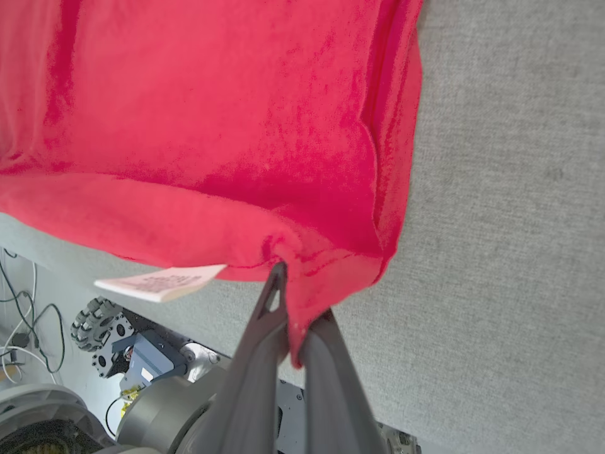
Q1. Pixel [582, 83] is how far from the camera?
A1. 0.113 metres

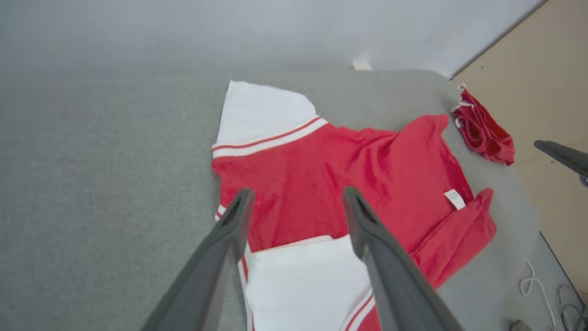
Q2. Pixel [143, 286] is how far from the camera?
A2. 0.174 metres

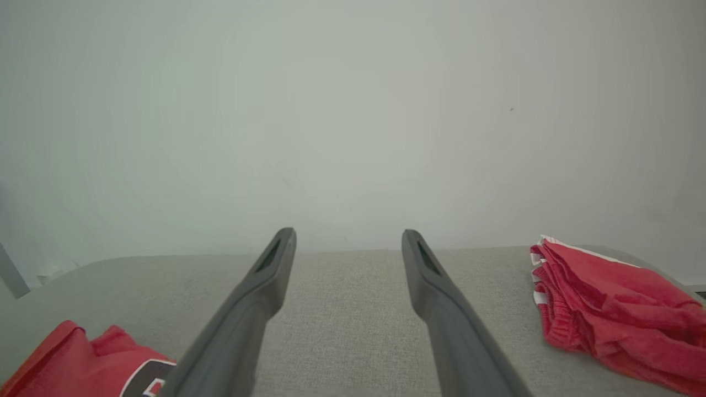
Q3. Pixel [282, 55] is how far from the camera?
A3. 0.603 metres

